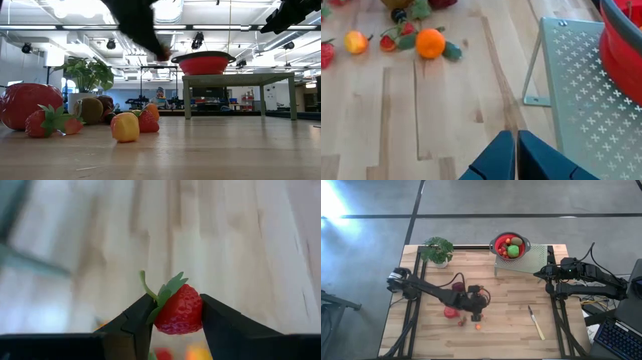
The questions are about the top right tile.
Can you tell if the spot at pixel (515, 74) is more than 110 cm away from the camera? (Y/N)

N

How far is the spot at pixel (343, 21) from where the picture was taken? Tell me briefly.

Estimated at 48.8 cm.

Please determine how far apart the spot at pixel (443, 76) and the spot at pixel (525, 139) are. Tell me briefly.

I'd say 34.7 cm.

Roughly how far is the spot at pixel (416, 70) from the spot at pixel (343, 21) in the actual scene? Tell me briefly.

It's about 16.1 cm.

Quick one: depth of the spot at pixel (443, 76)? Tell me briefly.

It's roughly 43.2 cm from the lens.

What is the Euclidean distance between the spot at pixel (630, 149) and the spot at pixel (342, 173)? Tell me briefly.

It's about 29.6 cm.

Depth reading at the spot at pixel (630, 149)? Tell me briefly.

It's 22.2 cm away.

